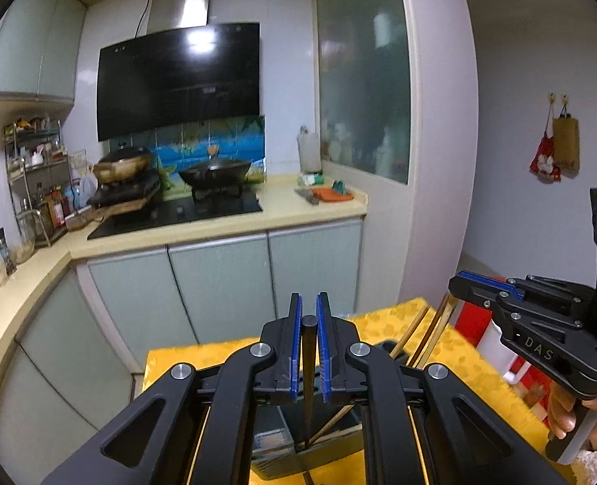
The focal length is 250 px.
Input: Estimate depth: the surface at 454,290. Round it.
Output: 17 cm.
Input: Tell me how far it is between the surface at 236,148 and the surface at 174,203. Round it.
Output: 45 cm.
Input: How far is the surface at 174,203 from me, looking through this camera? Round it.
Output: 104 cm.
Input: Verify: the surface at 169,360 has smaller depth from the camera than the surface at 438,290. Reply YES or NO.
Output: YES.
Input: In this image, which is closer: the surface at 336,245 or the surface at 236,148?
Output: The surface at 336,245.
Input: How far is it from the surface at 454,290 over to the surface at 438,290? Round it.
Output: 88 cm.
